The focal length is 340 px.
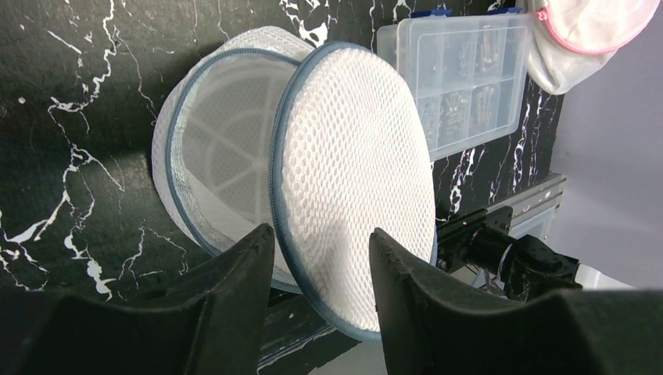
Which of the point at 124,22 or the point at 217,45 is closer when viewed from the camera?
the point at 124,22

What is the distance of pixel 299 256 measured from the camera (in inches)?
5.31

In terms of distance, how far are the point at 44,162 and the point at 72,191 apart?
0.02 metres

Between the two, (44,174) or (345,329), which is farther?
(44,174)

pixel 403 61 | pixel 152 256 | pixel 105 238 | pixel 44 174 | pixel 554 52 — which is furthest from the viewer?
pixel 554 52

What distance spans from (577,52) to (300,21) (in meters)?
0.34

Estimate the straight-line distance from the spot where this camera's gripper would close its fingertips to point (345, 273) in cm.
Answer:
2.3

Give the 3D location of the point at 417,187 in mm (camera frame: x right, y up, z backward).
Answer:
(58, 2, -214)

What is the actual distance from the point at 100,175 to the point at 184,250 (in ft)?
0.28

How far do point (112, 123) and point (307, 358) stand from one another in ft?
1.05

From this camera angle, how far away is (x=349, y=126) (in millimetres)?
161

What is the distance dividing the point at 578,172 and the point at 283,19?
639 mm

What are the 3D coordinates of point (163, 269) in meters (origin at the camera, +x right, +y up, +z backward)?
(-0.128, -0.062, -0.266)

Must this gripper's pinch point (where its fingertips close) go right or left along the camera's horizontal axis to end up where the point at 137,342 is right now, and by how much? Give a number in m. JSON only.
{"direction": "left", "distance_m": 0.024}

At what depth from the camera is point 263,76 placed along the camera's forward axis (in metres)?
0.26

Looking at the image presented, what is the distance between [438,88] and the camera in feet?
1.05

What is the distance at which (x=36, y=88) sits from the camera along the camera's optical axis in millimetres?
191

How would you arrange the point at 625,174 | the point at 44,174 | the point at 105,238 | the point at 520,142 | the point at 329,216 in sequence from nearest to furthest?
the point at 329,216 → the point at 44,174 → the point at 105,238 → the point at 520,142 → the point at 625,174

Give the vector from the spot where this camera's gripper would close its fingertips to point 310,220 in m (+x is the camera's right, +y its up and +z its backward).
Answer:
(-0.004, 0.005, 0.009)

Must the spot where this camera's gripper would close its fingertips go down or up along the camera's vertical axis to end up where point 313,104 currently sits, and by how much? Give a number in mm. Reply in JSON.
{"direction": "up", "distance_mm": 54}

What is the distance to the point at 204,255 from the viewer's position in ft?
0.93

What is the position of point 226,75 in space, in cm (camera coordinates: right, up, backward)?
(-7.2, 8.4, -24.6)

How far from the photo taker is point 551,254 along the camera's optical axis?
426mm

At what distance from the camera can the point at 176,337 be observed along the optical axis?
5.3 centimetres

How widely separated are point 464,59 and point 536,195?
40.9cm

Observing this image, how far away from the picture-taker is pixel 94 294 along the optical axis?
24.2 centimetres

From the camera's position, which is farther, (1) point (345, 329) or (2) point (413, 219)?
(2) point (413, 219)
